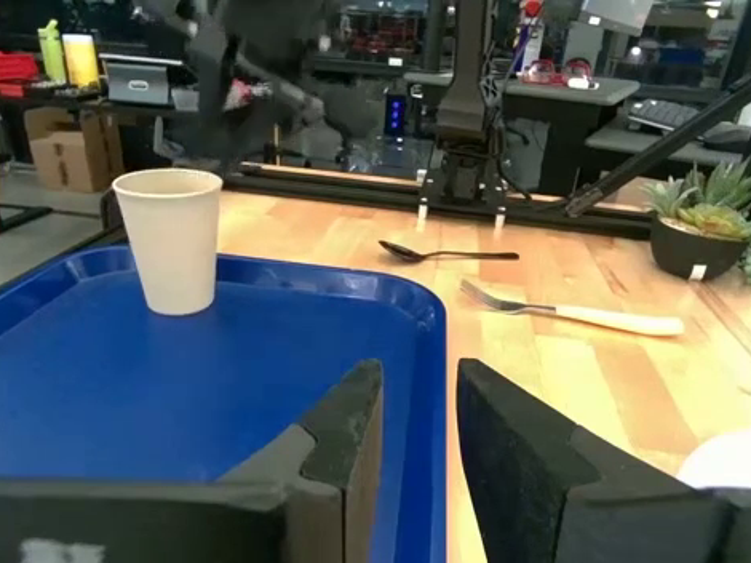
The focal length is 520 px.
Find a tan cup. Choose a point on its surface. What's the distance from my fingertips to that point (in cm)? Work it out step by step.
Where the fingertips would meet: pixel (418, 382), depth ≈ 11.0 cm
Tan cup: pixel (171, 240), depth ≈ 41.5 cm
Forward = object depth − fingertip depth = 41.5 − 11.0 = 30.5 cm
Right of the fingertips ≈ -17.0 cm
Down from the fingertips ≈ -6.0 cm
Straight-line distance = √(forward² + right² + down²) = √(30.5² + (-17.0)² + (-6.0)²) = 35.4 cm
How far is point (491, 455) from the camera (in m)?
0.080
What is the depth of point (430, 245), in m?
0.665
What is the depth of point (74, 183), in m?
3.282
